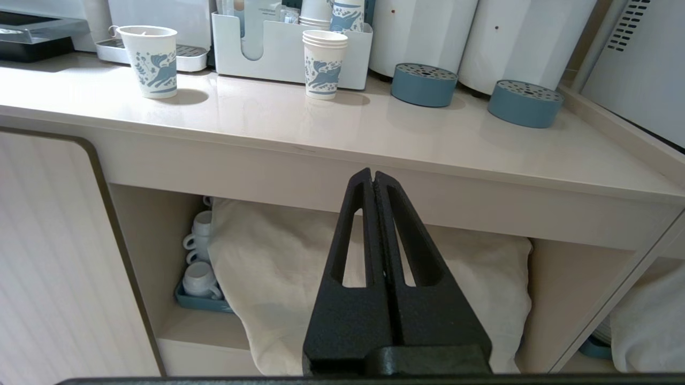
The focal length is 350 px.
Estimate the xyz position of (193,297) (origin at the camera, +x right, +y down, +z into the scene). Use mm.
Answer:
(-335, 229, 783)

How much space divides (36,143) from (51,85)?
0.11 m

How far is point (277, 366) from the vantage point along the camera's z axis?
0.73 m

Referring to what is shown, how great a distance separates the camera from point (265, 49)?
2.054ft

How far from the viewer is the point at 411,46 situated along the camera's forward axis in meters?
0.70

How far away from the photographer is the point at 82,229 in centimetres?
54.9

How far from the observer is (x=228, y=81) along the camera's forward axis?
24.96 inches

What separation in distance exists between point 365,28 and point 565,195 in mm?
449

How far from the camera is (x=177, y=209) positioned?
2.479ft

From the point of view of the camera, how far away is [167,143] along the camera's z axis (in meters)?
0.47

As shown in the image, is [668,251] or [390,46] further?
[390,46]

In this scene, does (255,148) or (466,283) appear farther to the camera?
(466,283)

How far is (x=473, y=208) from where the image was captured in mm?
497

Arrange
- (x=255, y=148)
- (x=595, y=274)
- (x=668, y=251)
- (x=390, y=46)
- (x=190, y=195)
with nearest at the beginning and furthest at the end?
1. (x=255, y=148)
2. (x=668, y=251)
3. (x=595, y=274)
4. (x=390, y=46)
5. (x=190, y=195)

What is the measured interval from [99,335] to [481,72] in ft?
3.08

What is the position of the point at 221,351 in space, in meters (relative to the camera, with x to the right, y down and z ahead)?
(-0.256, 0.329, 0.738)

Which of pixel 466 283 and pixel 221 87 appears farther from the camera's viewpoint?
pixel 466 283

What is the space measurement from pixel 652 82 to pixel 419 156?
1.730 feet

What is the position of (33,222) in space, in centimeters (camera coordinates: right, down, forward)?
(-48.3, 4.4, 54.6)

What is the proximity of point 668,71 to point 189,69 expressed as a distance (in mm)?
853

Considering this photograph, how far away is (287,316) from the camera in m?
0.76

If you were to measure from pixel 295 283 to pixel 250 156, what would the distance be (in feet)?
1.20

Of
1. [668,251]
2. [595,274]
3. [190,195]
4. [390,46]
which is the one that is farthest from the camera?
[190,195]
